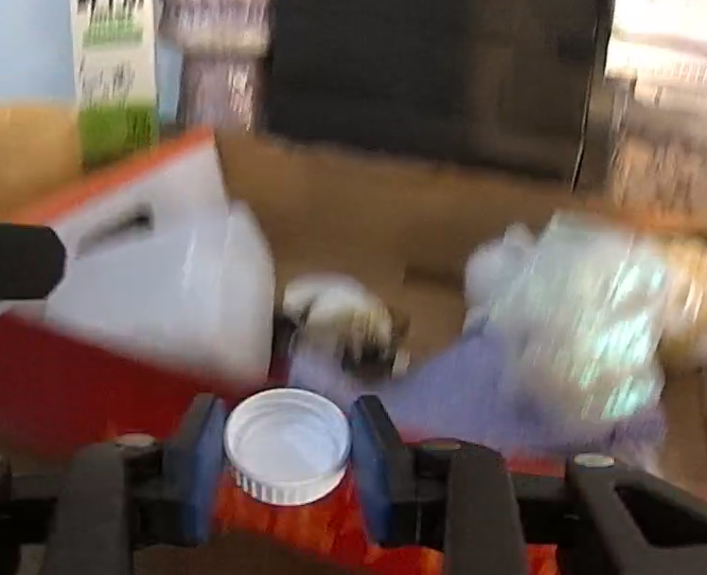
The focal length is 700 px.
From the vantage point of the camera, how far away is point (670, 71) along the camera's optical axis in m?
0.414

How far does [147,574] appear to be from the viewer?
211mm

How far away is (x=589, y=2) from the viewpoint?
44.3 cm

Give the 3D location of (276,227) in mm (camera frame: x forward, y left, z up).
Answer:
(433, 47, 37)

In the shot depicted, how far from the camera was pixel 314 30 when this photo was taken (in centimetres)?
53.6

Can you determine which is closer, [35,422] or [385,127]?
[35,422]

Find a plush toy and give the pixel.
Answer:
(342, 307)

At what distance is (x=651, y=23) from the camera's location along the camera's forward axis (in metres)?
0.415

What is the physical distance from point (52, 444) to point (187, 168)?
0.202 meters

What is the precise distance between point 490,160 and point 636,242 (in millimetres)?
308

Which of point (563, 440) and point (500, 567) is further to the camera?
point (563, 440)

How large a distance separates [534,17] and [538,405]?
34.2cm

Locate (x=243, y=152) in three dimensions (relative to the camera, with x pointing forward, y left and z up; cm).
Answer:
(42.0, 6.6, 8.2)

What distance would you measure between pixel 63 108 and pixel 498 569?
45.1 cm

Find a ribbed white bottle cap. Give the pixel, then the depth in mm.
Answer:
(289, 458), 124 mm

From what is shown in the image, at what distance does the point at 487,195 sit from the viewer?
37.9 cm

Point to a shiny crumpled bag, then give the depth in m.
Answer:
[597, 321], 0.204 m

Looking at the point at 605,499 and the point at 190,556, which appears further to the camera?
the point at 190,556

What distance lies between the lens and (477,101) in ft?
1.675

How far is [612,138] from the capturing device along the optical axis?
1.587 ft

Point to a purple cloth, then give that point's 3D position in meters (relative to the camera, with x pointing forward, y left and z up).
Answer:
[455,387], at (0.263, -0.039, -0.038)
